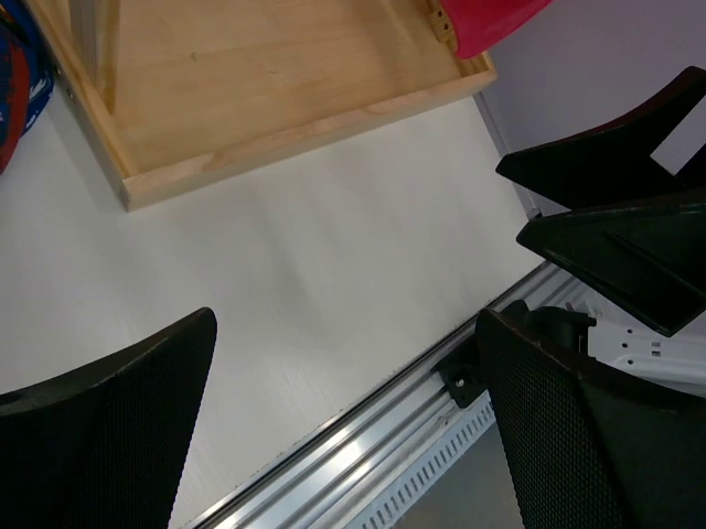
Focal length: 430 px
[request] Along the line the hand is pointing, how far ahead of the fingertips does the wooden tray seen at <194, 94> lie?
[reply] The forward distance from the fingertips along the tool axis to the wooden tray seen at <194, 94> is 0.358 m.
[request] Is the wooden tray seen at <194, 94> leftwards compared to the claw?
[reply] Yep.
